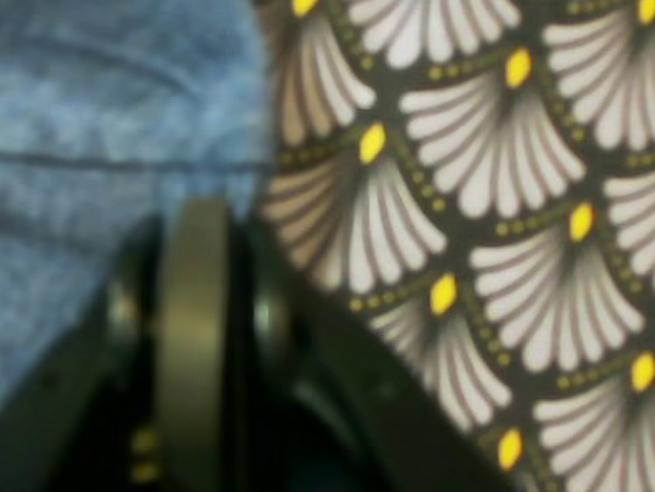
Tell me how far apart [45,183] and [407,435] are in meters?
0.063

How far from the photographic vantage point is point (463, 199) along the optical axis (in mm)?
131

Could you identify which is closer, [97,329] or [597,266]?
[97,329]

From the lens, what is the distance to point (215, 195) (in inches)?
4.34

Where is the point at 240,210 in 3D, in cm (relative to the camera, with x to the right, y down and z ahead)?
(-1.3, -0.5, 11.0)

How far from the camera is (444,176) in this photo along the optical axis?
5.15 inches

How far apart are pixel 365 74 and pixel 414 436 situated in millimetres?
73

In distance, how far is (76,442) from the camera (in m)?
0.070

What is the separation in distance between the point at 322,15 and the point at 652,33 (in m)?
0.059

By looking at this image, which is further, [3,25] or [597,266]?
[597,266]

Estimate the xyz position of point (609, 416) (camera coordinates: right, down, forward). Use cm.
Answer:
(4.7, 2.9, 13.2)

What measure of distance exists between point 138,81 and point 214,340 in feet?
0.150

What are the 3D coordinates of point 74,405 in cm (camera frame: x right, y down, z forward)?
(-2.7, 1.7, 7.5)

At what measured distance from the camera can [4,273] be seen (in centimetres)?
10.3

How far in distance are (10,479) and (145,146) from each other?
0.058m

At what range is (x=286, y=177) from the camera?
124 mm

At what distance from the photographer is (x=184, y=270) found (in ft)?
0.301

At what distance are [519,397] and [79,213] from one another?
7.8 centimetres

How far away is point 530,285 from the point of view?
0.433ft

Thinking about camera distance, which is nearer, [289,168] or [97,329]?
[97,329]

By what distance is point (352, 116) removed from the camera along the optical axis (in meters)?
0.128
